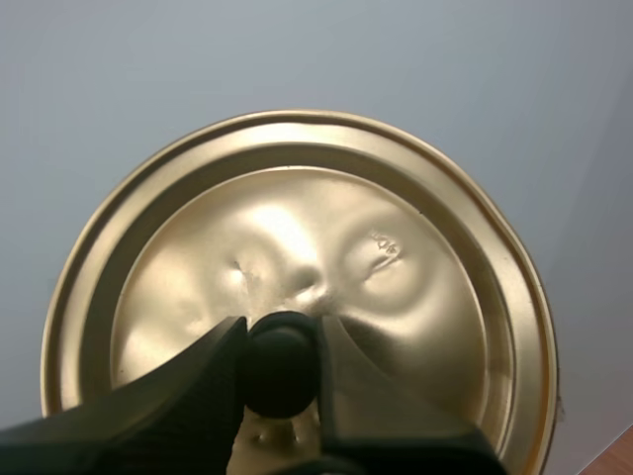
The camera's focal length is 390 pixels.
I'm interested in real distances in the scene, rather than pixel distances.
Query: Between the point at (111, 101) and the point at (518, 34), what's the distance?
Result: about 13.7 in
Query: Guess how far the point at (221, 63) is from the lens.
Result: about 12.3 in
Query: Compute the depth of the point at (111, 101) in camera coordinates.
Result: about 12.2 in
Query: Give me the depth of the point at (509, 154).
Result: about 14.0 in
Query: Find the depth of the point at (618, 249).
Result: about 16.9 in
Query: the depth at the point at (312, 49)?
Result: about 11.9 in
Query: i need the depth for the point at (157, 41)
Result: about 12.1 in
